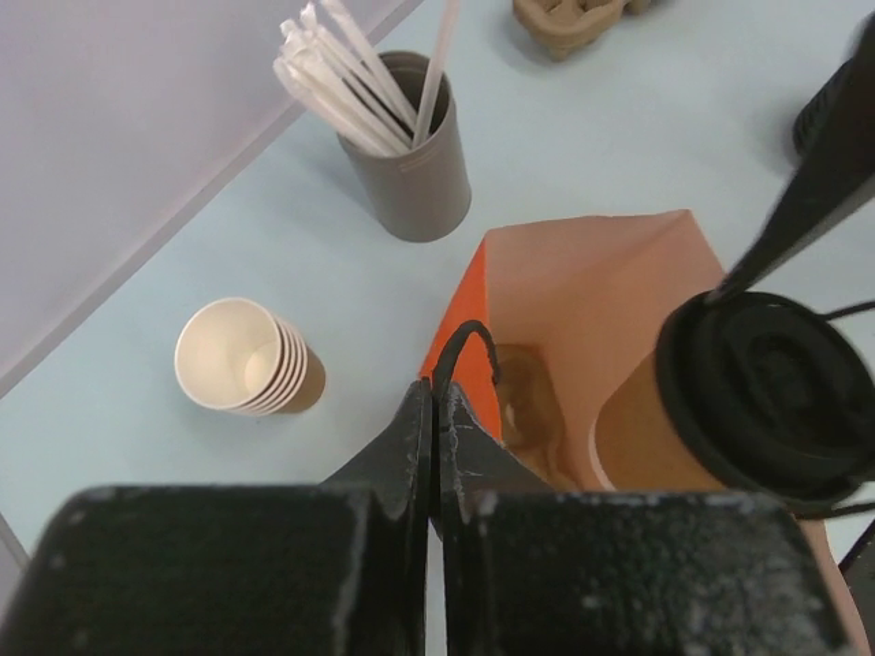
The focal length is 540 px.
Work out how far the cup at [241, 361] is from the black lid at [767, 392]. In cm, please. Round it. 42 cm
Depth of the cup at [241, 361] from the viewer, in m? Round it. 0.49 m
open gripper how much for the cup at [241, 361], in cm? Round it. 11 cm
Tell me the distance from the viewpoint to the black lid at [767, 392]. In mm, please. 190 mm
